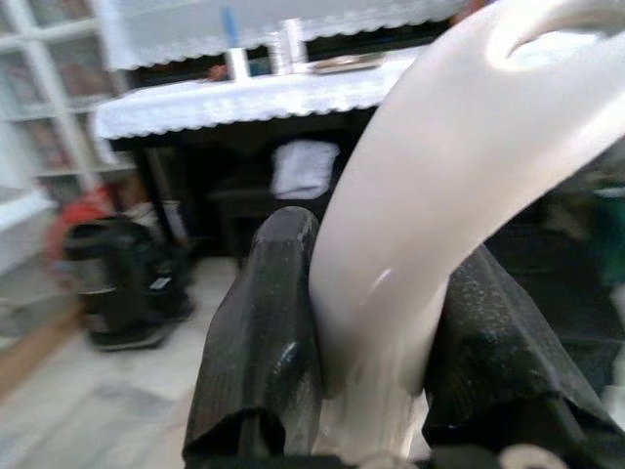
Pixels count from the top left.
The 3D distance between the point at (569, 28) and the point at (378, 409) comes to 0.080 m.
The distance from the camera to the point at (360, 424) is 0.072 m.
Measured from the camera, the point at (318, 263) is 0.064 m away.
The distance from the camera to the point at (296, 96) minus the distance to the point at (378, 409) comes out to 1.003 m.
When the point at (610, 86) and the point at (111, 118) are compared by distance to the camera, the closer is the point at (610, 86).
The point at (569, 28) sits 0.075 m from the camera.
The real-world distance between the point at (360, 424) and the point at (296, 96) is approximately 1.078 m.
